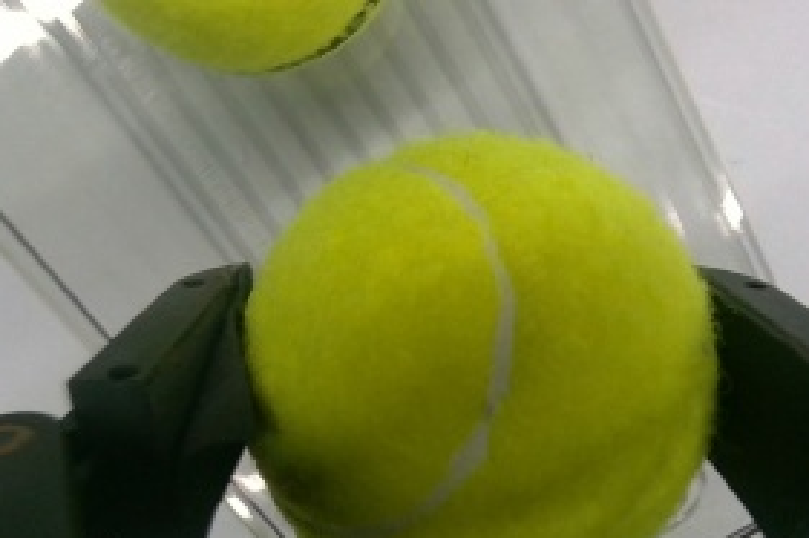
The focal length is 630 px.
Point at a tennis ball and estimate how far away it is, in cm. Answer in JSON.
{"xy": [482, 361], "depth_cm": 7.5}
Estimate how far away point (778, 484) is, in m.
0.083
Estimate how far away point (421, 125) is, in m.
0.160
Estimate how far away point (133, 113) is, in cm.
15.3
